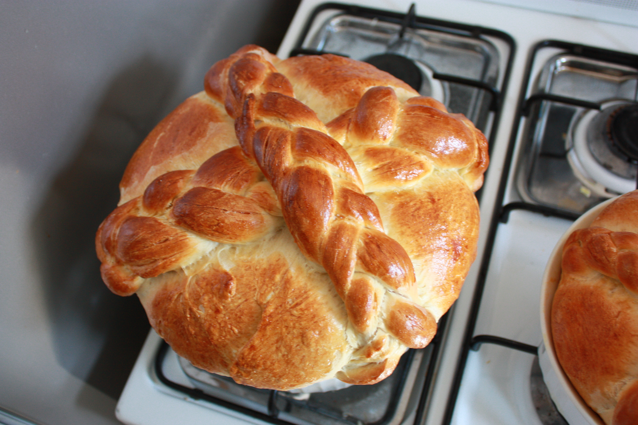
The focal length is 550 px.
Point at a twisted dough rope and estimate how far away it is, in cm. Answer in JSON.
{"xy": [182, 211], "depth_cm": 36.4}
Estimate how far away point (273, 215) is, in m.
0.371
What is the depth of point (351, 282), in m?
0.339
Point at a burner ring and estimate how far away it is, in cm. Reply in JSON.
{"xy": [410, 74], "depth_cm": 56.9}
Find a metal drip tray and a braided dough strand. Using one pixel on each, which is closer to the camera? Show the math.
Metal drip tray: at (425, 48), depth ≈ 62.6 cm
Braided dough strand: at (325, 202), depth ≈ 34.2 cm
Comparison: 34.2 < 62.6
Answer: braided dough strand
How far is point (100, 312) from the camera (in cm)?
54.4
